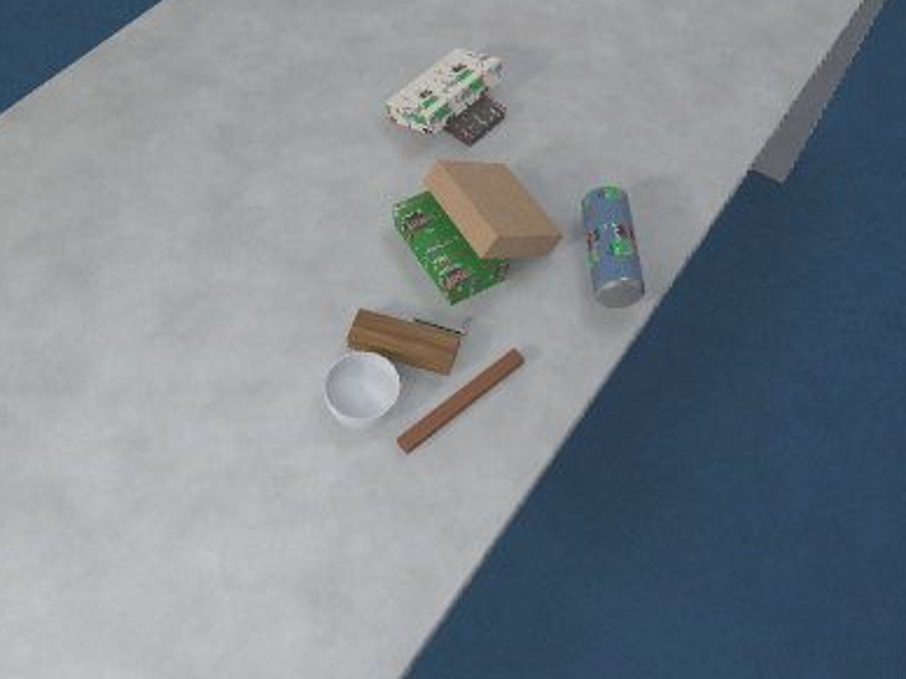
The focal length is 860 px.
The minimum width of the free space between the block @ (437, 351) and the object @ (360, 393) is 1.1 centimeters.
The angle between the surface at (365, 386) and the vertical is 90°.
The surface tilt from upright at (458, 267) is 89°.
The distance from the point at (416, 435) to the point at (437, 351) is 9.0 centimeters.
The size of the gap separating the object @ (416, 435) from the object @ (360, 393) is 2.4 centimeters.
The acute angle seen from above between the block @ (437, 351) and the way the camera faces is 79°.
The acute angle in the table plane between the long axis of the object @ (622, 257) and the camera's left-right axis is 89°.
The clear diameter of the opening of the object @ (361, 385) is 7.2 centimeters.
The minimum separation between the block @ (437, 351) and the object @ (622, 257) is 15.1 centimeters.
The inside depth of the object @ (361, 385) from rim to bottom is 2.2 centimeters.
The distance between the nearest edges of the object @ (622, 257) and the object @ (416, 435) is 10.5 centimeters.
